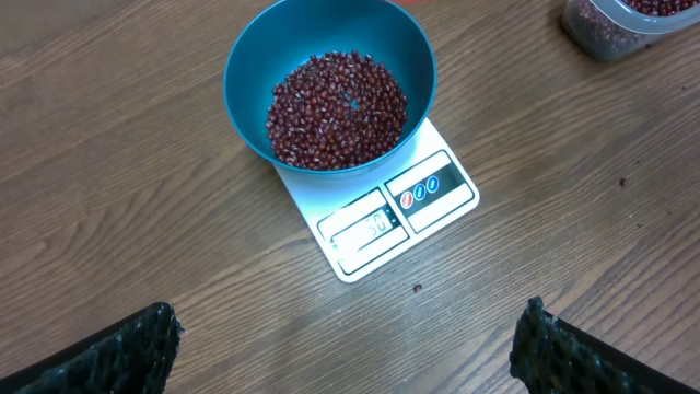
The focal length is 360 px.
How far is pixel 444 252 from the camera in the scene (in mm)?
332

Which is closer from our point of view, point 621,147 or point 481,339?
point 481,339

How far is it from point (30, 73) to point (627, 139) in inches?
26.45

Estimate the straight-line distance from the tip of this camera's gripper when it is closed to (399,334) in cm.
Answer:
23.9

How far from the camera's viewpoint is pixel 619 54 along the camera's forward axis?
36.0 cm

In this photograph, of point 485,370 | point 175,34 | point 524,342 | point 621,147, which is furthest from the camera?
point 175,34

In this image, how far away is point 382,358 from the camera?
309 millimetres

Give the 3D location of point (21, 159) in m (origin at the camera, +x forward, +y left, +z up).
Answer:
(0.388, 0.364, 0.043)

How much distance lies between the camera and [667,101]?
14.31 inches

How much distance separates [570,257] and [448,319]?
0.415 ft

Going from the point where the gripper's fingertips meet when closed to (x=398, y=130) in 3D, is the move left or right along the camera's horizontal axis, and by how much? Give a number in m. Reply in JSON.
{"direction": "right", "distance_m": 0.043}

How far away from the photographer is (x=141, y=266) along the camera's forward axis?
1.129 ft

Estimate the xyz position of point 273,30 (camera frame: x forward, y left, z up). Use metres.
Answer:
(0.309, 0.068, 0.146)

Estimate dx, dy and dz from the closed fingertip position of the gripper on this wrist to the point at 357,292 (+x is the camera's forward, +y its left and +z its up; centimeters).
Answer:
(23.1, -0.6, -5.3)

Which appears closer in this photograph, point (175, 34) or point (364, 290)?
point (364, 290)

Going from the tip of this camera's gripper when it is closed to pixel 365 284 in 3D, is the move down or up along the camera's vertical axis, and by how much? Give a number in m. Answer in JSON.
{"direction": "down", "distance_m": 0.045}

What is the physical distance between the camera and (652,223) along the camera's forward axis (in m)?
0.329

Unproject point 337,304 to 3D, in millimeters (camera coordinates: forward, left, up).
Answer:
(324, 13, -97)

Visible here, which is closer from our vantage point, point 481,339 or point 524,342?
point 524,342

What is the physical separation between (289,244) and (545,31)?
0.366m

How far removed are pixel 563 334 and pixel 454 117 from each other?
0.322m

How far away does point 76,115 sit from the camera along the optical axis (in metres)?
0.400

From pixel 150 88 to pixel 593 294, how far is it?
503 mm

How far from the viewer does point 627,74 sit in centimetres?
37.5

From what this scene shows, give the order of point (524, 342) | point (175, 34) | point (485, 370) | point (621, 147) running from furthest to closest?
point (175, 34), point (621, 147), point (485, 370), point (524, 342)

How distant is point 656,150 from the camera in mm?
349

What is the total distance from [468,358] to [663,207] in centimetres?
23.5
